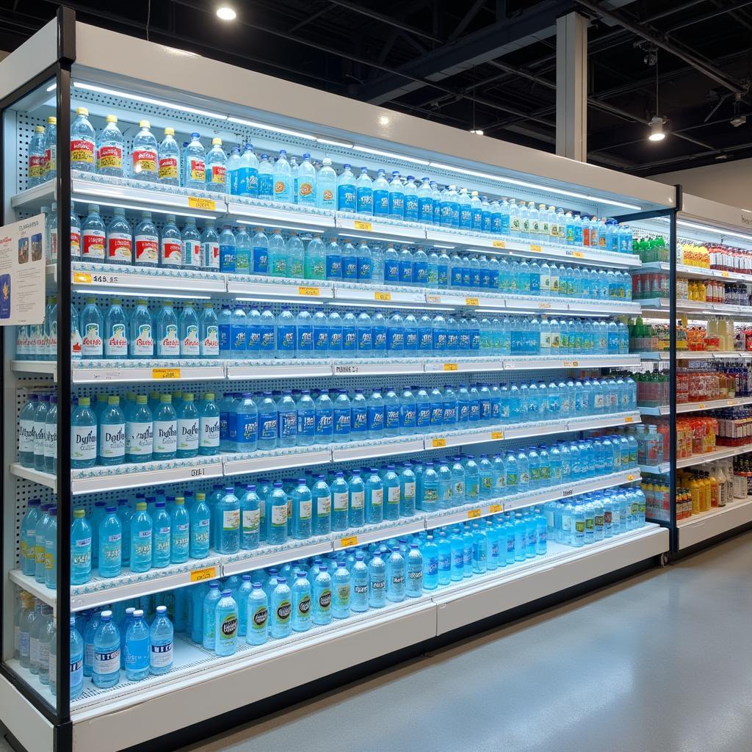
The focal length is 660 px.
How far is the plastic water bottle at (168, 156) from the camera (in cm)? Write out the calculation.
Endpoints: (169, 127), (169, 184)
Actual size ≈ 24.3 cm
Size in pixels = 184 - 127 = 57 px
Depth = focal length × actual size / size in pixels = 660 × 24.3 / 57 = 281.4 cm
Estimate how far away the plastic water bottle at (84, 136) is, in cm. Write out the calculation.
Endpoints: (83, 107), (83, 171)
Actual size ≈ 24.6 cm
Size in pixels = 171 - 107 = 64 px
Depth = focal length × actual size / size in pixels = 660 × 24.6 / 64 = 253.7 cm
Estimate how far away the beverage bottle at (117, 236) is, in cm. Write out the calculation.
Endpoints: (119, 208), (119, 264)
Actual size ≈ 22.3 cm
Size in pixels = 264 - 208 = 56 px
Depth = focal length × actual size / size in pixels = 660 × 22.3 / 56 = 262.8 cm
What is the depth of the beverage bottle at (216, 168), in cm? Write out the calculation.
Endpoints: (217, 137), (215, 191)
Actual size ≈ 24.4 cm
Size in pixels = √((217 - 215)² + (191 - 137)²) = 54 px
Depth = focal length × actual size / size in pixels = 660 × 24.4 / 54 = 298.2 cm
